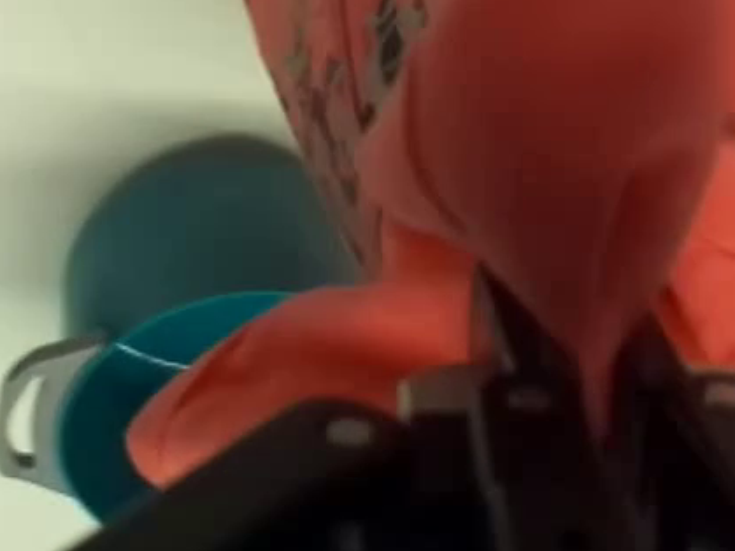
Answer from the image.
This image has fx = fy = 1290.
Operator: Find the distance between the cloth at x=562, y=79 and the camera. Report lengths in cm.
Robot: Maybe 15.5 centimeters.
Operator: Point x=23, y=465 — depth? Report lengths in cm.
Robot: Roughly 38.3 centimeters from the viewpoint.
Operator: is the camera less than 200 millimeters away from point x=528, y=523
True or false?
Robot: true
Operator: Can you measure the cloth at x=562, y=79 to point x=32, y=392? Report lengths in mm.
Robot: Best guess: 266 millimeters.
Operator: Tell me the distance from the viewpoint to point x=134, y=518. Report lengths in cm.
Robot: 10.9 centimeters.
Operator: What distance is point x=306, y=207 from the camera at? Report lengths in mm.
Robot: 395 millimeters.
